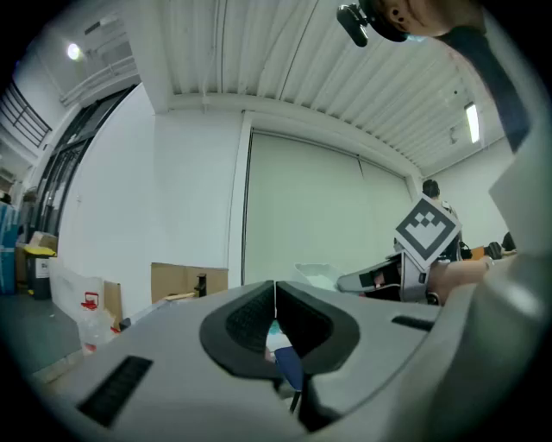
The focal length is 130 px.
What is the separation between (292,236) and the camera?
1.304 m

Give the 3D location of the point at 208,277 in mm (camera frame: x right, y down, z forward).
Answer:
(-473, 413, 812)

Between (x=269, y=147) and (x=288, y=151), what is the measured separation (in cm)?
25.4

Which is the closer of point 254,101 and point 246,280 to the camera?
point 246,280

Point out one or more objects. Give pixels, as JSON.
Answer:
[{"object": "blue scrap", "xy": [286, 367]}]

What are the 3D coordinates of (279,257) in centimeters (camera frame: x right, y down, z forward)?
(4.1, 37.1, 121.2)

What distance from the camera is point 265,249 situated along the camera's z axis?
1.193m

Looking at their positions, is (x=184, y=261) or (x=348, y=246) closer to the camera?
(x=184, y=261)

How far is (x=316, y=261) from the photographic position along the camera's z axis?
130.4cm

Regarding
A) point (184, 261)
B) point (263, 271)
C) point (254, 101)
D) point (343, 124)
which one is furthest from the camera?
point (343, 124)

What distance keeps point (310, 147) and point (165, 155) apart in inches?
71.51

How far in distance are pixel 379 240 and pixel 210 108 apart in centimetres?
295.3

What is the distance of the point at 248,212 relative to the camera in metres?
1.249

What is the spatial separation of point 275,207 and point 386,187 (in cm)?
236.0

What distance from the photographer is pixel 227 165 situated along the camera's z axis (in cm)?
111.9

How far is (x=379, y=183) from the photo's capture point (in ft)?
6.635

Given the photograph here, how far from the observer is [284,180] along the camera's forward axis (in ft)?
4.762

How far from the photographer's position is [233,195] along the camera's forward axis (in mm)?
1033
